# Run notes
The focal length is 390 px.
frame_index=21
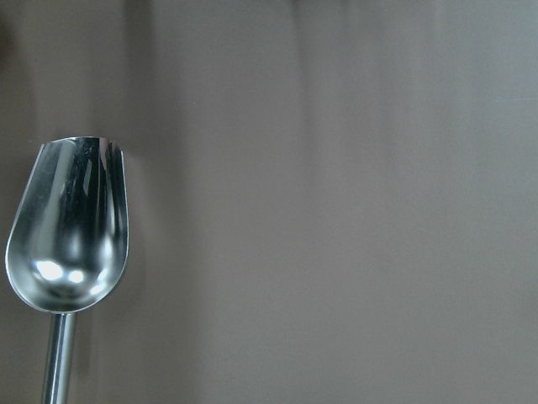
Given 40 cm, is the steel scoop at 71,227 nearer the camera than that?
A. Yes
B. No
A.
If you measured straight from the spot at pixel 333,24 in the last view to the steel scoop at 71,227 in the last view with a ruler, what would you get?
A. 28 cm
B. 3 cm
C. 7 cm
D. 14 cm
A.
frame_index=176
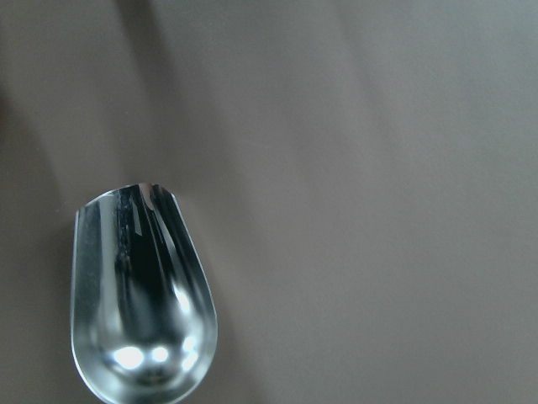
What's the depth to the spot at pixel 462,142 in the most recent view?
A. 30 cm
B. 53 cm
A.
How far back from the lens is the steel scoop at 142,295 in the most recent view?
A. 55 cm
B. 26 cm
B.
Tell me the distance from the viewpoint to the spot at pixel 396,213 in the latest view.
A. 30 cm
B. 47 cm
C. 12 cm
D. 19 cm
A.
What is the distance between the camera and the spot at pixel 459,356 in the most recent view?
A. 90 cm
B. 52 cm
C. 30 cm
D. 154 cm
C.
